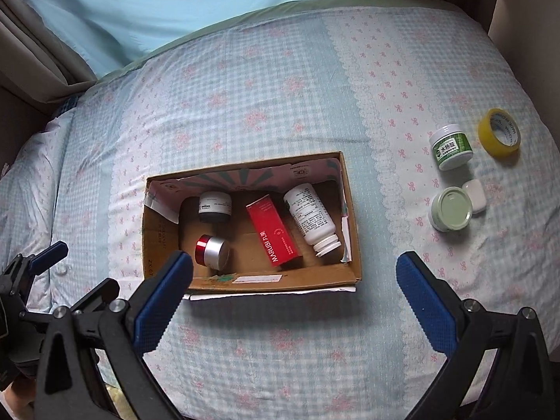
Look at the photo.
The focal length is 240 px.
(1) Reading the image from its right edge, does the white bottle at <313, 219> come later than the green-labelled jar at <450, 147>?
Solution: yes
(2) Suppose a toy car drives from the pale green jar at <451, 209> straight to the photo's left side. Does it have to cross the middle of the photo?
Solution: yes
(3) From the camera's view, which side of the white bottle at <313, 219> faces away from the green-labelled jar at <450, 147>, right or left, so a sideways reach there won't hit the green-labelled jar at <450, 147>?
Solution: left
